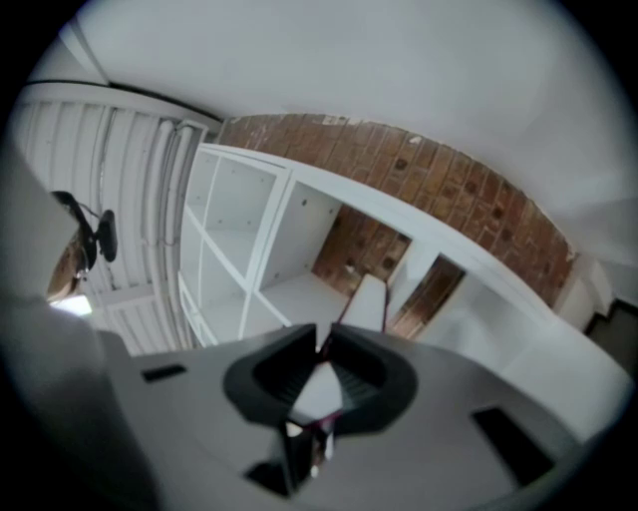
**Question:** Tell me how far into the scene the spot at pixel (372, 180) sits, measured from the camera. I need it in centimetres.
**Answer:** ~46.5cm

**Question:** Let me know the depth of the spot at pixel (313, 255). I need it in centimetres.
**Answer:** ~46.6cm

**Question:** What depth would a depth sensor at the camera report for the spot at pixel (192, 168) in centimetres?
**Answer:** ~49.4cm

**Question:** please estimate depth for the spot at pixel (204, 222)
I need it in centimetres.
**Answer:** ~43.5cm

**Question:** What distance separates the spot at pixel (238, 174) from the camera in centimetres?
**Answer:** ~43.7cm

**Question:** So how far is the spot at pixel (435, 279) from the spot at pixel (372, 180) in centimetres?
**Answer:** ~38.9cm

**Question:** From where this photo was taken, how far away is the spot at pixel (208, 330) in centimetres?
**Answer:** ~52.6cm

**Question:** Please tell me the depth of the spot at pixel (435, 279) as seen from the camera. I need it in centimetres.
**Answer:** ~40.9cm

